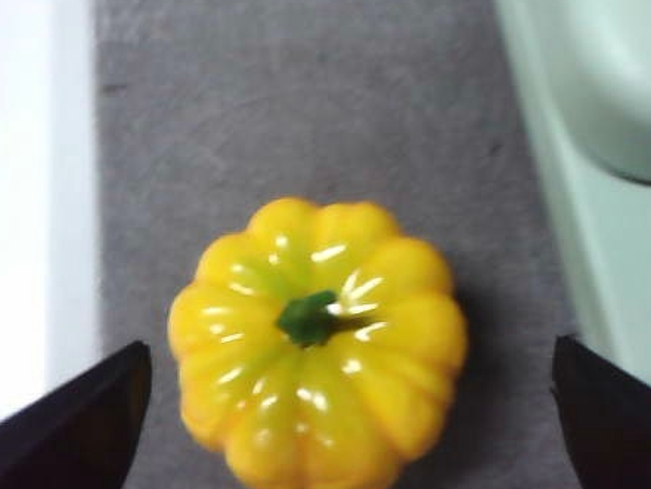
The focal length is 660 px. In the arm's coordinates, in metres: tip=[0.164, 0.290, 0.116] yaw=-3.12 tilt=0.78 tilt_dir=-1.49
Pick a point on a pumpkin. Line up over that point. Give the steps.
Pumpkin: at (318, 344)
Spot straight below the gripper: (363, 389)
Gap right in the image ≈ -0.012 m
Gap up in the image ≈ 0.011 m
Image right, in the arm's axes = (cos(yaw), sin(yaw)) = (cos(-3.12), sin(-3.12)) = (-1.000, -0.022)
Image up, in the arm's axes = (-sin(yaw), cos(yaw)) = (0.022, -1.000)
Move = gap right * image right + gap up * image up = -0.012 * (-1.000, -0.022) + 0.011 * (0.022, -1.000) = (0.012, -0.011) m
Target = tip + move = (0.164, 0.290) + (0.012, -0.011) = (0.176, 0.279) m
Length of the move = sqrt(0.012^2 + (-0.011)^2) = 0.016 m
Lined up before moving (within 0.02 m)? 0.016 < 0.02, so yes
